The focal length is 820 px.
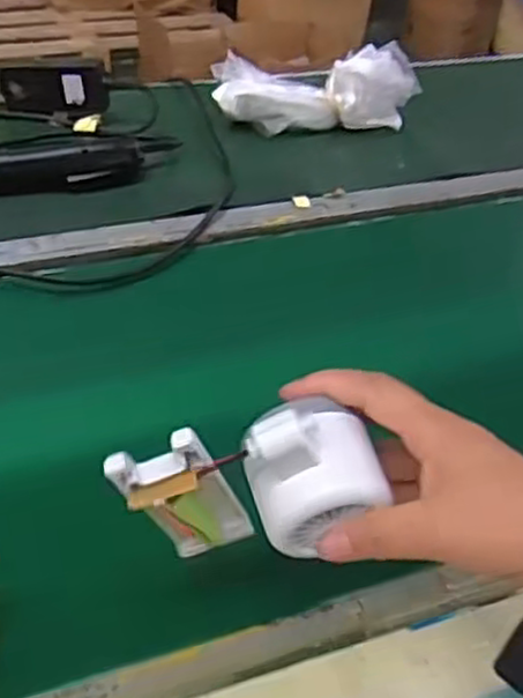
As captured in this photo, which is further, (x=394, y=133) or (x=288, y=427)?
(x=394, y=133)

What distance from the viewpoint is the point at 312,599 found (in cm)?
54.1

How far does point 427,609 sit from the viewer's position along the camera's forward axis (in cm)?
46.3

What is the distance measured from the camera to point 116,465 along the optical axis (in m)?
0.330

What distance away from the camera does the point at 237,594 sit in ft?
1.828

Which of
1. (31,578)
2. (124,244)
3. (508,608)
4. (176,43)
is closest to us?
(508,608)

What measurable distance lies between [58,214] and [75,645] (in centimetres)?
41.9

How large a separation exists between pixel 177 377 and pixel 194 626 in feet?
0.747

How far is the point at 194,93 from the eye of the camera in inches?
37.67

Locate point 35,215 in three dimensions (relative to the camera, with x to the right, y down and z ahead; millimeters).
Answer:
(-214, -125, 784)

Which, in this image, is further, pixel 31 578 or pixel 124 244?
pixel 124 244

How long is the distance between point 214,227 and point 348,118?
274 millimetres

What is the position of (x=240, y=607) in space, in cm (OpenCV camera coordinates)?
(-1.4, 17.9, 55.5)

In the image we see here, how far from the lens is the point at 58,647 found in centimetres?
53.7

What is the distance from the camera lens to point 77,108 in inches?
36.62

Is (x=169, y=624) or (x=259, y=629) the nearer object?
(x=259, y=629)

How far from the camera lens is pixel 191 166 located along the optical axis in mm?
864

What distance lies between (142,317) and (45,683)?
30.6 centimetres

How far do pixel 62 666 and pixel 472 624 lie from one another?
0.272 metres

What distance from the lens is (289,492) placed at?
13.67 inches

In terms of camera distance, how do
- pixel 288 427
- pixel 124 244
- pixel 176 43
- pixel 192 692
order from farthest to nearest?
pixel 176 43
pixel 124 244
pixel 192 692
pixel 288 427

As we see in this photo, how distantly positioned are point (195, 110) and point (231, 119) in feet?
0.152

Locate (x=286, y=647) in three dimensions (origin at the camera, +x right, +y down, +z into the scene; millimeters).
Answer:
(14, 164, 439)
